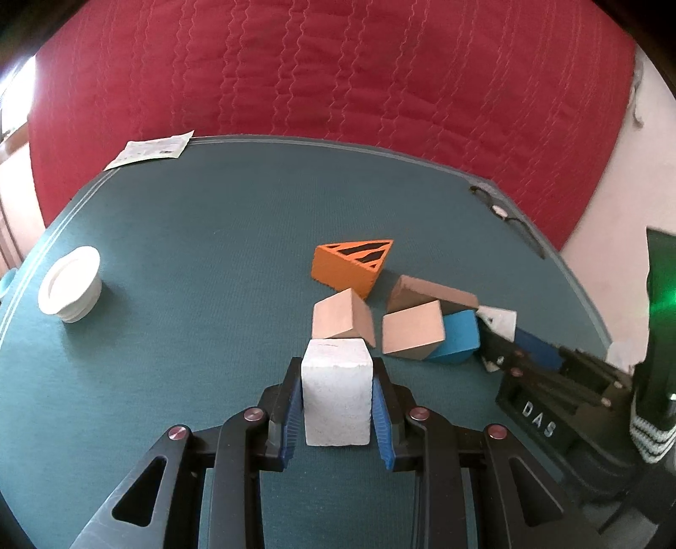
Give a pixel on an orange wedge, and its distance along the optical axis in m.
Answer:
(351, 266), 0.162 m

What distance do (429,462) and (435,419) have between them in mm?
21

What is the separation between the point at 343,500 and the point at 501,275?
0.26 metres

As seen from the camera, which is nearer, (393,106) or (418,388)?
(418,388)

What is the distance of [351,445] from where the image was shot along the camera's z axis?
0.12 m

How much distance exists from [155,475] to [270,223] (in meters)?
0.21

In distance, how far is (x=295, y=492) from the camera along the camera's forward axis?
9.6cm

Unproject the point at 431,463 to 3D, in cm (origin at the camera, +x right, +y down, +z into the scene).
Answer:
(2.5, 4.6, 5.8)

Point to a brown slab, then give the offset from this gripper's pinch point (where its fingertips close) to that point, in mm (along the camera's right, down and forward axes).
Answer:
[431, 294], offset (58, -37, 28)

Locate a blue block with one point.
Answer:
[459, 336]

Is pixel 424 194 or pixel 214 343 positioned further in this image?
pixel 424 194

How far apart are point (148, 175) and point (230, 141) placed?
156 mm

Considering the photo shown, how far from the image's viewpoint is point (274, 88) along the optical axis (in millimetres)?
332

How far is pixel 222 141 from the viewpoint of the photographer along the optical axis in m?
0.34

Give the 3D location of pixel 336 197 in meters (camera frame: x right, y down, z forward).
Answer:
(-0.003, -0.109, 0.270)

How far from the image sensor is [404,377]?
0.15 metres

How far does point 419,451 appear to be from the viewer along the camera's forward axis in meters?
0.07

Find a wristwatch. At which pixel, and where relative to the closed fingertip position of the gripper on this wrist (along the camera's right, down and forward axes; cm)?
(503, 211), offset (27.4, -17.8, 22.7)

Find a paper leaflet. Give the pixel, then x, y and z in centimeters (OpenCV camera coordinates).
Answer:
(150, 148), at (-30.9, -24.4, 29.1)

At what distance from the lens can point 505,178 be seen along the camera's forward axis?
0.49m

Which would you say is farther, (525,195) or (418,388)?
(525,195)

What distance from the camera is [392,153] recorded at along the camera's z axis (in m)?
0.43

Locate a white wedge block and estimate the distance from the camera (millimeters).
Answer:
(336, 391), 109 millimeters
